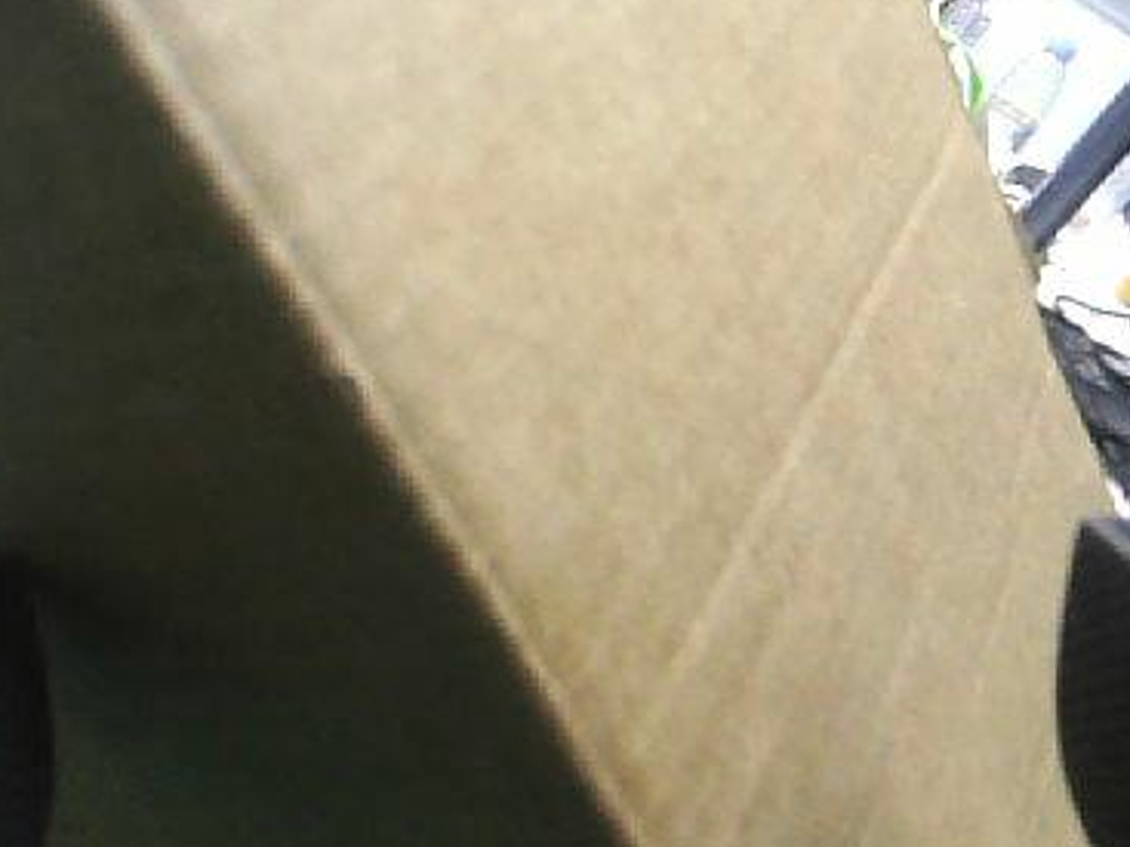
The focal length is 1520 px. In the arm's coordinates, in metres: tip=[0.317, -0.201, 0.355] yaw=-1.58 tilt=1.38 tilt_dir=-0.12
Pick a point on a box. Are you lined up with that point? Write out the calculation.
Box: at (263, 109)
Where the gripper would land if it went straight down: (555, 647)
Offset right in the image ≈ -0.040 m
Offset up in the image ≈ 0.000 m
Image right, in the arm's axes = (cos(yaw), sin(yaw)) = (cos(-1.58), sin(-1.58)) = (-0.009, -1.000)
Image up, in the arm's axes = (-sin(yaw), cos(yaw)) = (1.000, -0.009)
Move = offset right × image right + offset up × image up = -0.040 × (-0.009, -1.000) + 0.000 × (1.000, -0.009) = (0.000, 0.040) m
Target = tip + move = (0.317, -0.201) + (0.000, 0.040) = (0.317, -0.161) m
Distance to move = √(0.000² + 0.040²) = 0.040 m
Lined up (within 0.02 m)? 0.040 ≥ 0.02, so no
